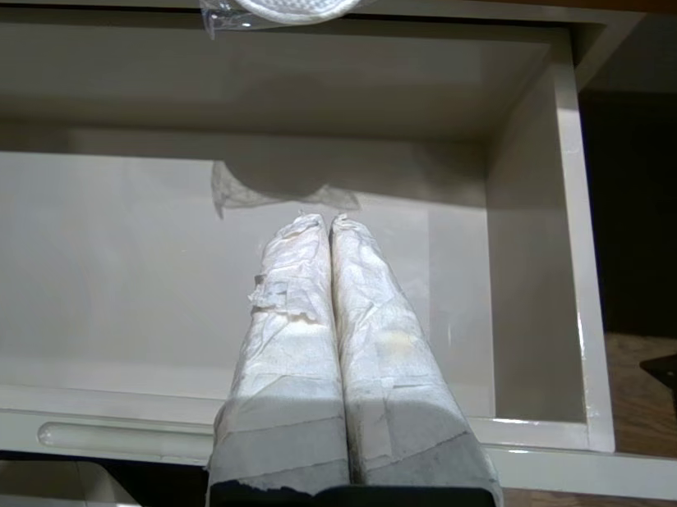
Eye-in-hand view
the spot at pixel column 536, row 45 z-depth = 361 millimeters.
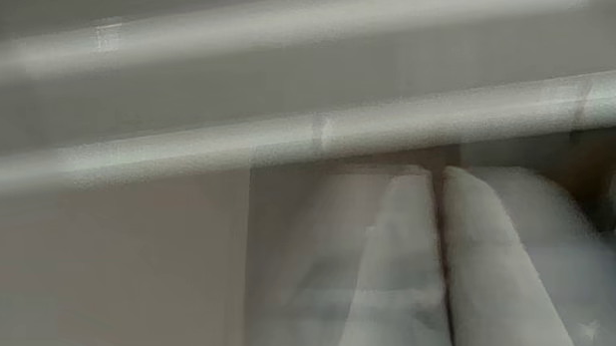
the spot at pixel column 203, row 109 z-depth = 305 millimeters.
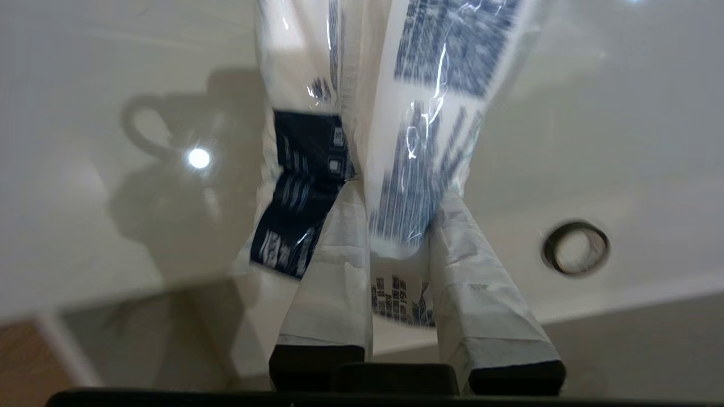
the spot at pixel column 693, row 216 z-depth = 397 millimeters.
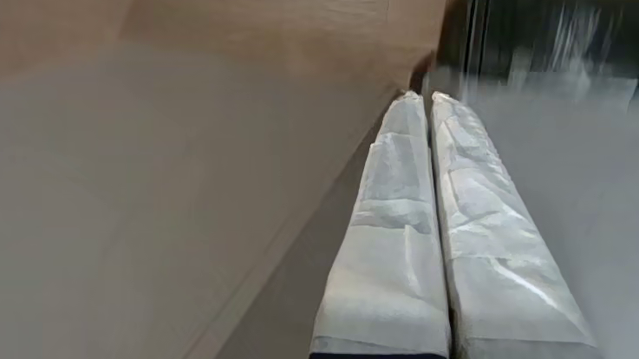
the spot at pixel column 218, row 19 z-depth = 1016 millimeters.
